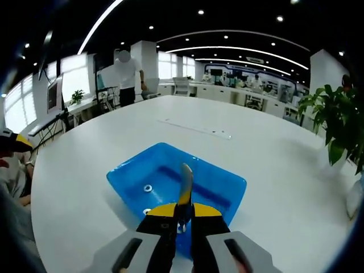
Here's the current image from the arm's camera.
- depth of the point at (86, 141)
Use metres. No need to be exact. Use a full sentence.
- The point at (86, 141) lies at roughly 0.34 m from the camera.
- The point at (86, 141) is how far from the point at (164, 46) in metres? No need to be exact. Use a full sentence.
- The point at (86, 141) lies at a distance from the point at (164, 46) of about 5.01 m.
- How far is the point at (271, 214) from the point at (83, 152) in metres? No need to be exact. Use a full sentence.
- A string stretched from the point at (271, 214) to the point at (83, 152) would measure 0.49 m.
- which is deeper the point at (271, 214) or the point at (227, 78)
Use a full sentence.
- For the point at (271, 214) versus the point at (227, 78), the deeper object is the point at (227, 78).
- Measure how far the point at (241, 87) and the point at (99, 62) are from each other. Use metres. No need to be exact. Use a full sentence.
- The estimated distance from the point at (99, 62) to the point at (241, 87) is 4.82 m.
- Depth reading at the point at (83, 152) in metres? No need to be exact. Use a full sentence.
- The distance from the camera to the point at (83, 152) is 0.28 m.
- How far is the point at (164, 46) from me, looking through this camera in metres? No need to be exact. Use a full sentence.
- The camera sees the point at (164, 46) at a depth of 3.53 m.
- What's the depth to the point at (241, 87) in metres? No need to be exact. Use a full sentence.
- Relative to the camera, the point at (241, 87) sits at a depth of 4.10 m.
